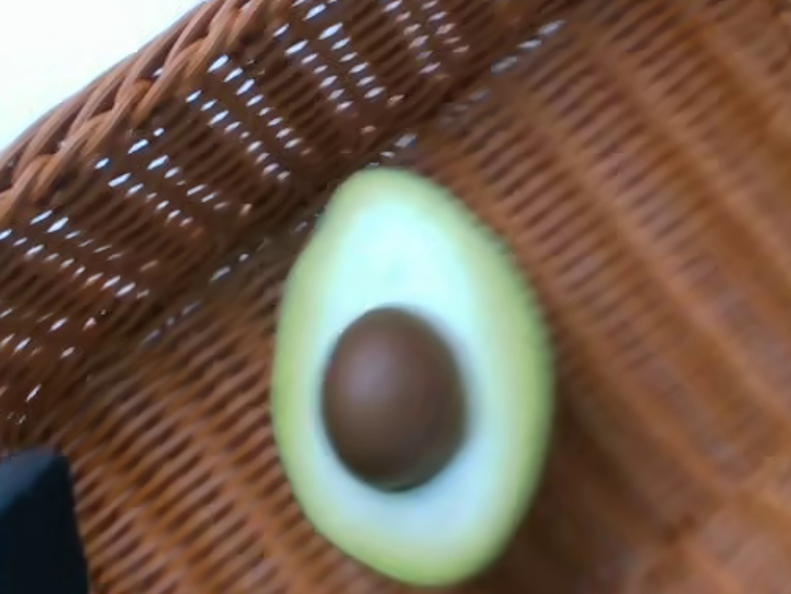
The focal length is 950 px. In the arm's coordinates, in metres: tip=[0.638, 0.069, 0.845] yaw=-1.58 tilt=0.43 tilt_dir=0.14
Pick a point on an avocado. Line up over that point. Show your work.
Avocado: at (411, 394)
Going straight down, the gripper lands at: (459, 402)
Error right in the picture: about -0.009 m
Error up in the picture: about 0.002 m
Picture right, in the arm's axes = (cos(yaw), sin(yaw)) = (cos(-1.58), sin(-1.58)) = (-0.009, -1.000)
Picture up, in the arm's axes = (-sin(yaw), cos(yaw)) = (1.000, -0.009)
Move = error right * picture right + error up * picture up = -0.009 * (-0.009, -1.000) + 0.002 * (1.000, -0.009) = (0.002, 0.009) m
Target = tip + move = (0.638, 0.069) + (0.002, 0.009) = (0.640, 0.078) m
Distance to move = sqrt(0.002^2 + 0.009^2) = 0.009 m
Lined up to begin with (within 0.02 m)? 0.009 < 0.02, so yes
